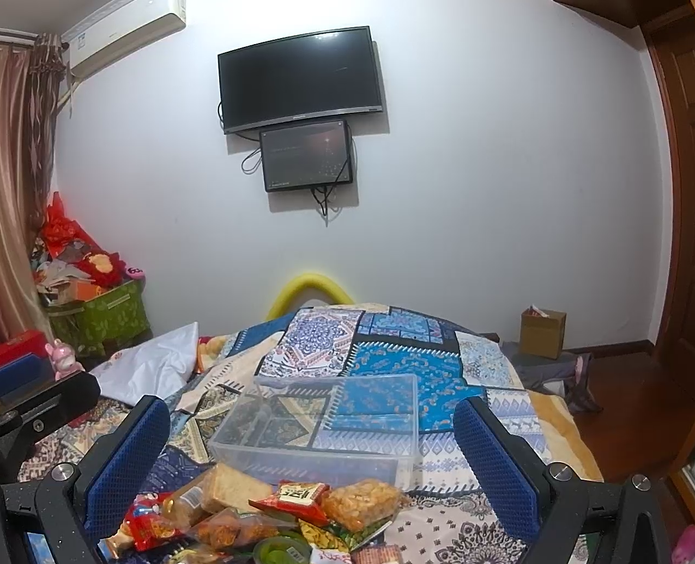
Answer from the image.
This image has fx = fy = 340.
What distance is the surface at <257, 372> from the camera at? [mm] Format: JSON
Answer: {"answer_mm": 627}
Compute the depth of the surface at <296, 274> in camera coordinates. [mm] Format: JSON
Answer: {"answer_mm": 1610}
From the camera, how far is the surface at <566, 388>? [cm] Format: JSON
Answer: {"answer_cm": 117.4}
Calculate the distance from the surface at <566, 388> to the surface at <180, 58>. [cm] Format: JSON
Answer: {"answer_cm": 245.4}
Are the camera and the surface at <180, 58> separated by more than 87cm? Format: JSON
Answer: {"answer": true}
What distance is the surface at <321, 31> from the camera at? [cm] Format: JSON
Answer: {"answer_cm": 122.4}
